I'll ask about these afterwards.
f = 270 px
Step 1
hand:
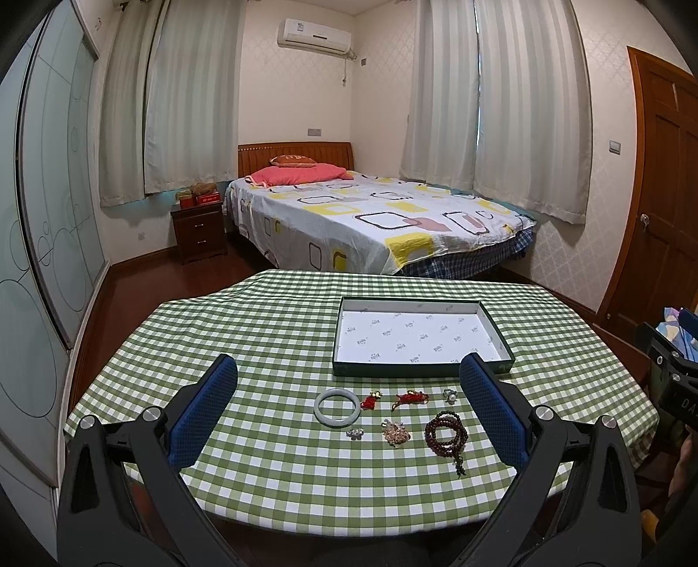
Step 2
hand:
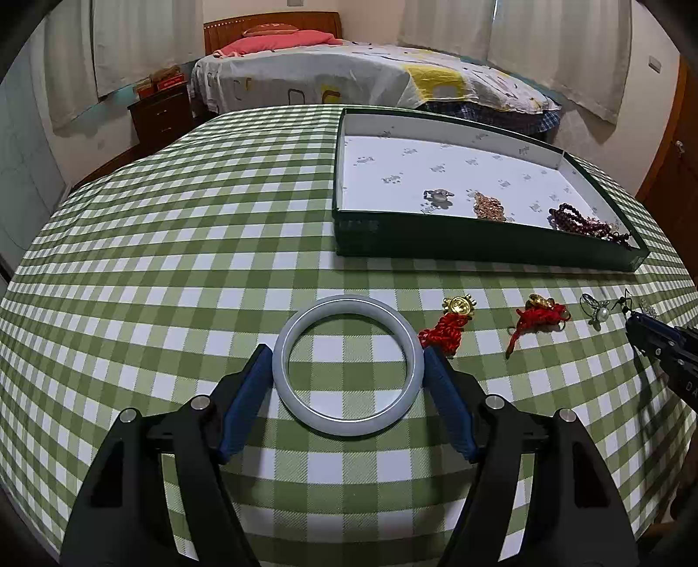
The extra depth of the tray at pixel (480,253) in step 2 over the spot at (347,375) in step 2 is 41 millimeters.
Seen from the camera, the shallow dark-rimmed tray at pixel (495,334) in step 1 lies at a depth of 496 millimeters.
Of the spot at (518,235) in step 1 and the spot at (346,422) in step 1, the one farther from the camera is the spot at (518,235) in step 1.
